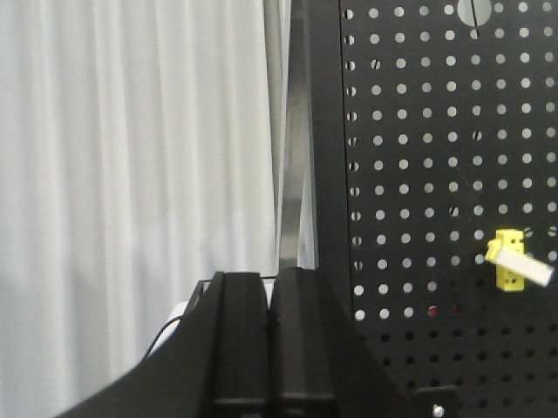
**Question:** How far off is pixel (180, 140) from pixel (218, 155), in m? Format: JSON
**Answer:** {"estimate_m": 0.096}

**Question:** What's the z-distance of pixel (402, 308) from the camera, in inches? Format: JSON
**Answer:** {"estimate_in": 11.1}

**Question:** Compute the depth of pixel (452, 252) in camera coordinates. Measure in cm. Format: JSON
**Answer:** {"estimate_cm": 28.2}

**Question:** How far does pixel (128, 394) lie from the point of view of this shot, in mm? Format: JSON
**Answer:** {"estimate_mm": 63}

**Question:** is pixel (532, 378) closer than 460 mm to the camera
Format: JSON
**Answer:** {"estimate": true}

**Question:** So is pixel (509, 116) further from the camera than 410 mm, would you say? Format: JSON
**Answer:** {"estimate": false}

